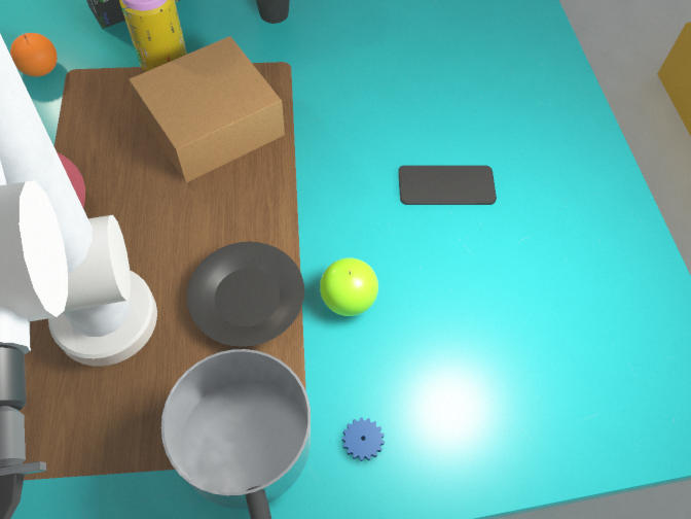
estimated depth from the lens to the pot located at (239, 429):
888mm
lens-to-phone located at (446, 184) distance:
1076mm
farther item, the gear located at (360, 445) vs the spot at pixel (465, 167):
The spot at pixel (465, 167)
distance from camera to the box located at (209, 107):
1046mm
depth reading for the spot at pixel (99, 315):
869mm
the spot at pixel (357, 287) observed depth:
917mm
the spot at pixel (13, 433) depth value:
478mm
